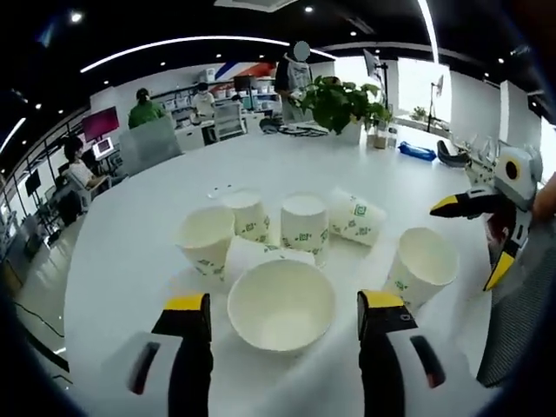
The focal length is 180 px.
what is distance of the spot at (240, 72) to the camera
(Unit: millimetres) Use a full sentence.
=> The spot at (240, 72) appears at a camera distance of 4668 millimetres.
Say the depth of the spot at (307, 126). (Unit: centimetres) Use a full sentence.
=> The distance from the camera to the spot at (307, 126) is 113.2 centimetres.
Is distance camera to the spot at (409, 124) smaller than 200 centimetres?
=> No
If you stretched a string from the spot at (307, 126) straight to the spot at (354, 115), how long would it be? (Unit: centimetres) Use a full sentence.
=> A string stretched from the spot at (307, 126) to the spot at (354, 115) would measure 53.6 centimetres.
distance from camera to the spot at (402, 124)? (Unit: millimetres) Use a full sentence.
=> The distance from the camera to the spot at (402, 124) is 2683 millimetres.
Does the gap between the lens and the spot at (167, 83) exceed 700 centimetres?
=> No
